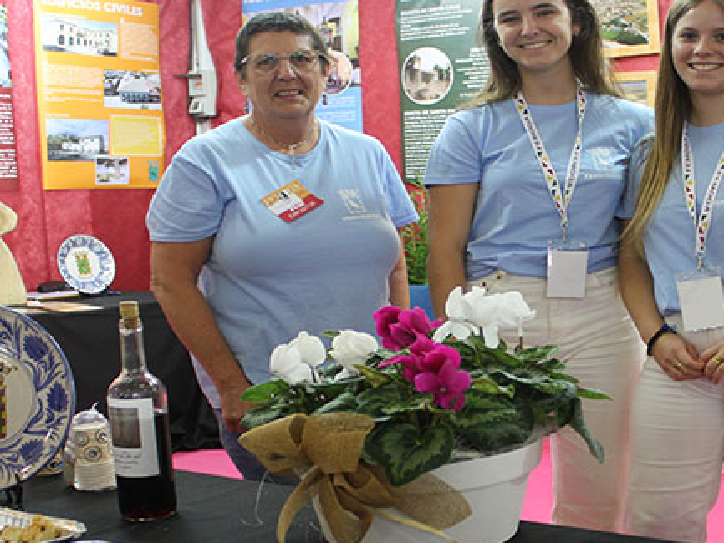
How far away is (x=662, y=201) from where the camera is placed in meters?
2.11

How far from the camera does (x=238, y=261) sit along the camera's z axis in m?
2.10

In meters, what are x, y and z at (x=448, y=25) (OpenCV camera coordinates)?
(0.42, -1.17, 5.18)

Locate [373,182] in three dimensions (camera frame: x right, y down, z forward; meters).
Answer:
(0.03, -0.18, 2.21)

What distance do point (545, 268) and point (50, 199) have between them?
12.8 feet

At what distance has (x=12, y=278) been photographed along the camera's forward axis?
4.74 m

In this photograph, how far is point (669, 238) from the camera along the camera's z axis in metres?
2.10

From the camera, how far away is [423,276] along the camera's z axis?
15.5 ft

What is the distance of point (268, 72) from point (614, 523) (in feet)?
3.88

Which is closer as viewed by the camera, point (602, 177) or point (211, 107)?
point (602, 177)

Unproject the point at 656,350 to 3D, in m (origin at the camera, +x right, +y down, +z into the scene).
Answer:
(0.59, 0.16, 2.09)

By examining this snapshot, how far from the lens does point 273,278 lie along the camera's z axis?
211 centimetres

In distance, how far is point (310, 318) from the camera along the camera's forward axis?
211cm

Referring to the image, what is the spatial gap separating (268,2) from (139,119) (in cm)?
92

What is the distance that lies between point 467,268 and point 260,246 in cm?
48

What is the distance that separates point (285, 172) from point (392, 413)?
0.95 metres

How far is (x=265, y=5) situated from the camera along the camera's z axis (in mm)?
5843

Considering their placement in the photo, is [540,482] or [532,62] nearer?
[532,62]

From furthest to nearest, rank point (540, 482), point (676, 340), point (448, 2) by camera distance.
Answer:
point (448, 2) → point (540, 482) → point (676, 340)

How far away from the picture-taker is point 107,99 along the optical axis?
5.79 metres

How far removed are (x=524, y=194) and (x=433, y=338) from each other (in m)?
0.88

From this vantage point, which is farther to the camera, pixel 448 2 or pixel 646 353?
pixel 448 2

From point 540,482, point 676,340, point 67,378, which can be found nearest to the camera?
point 67,378
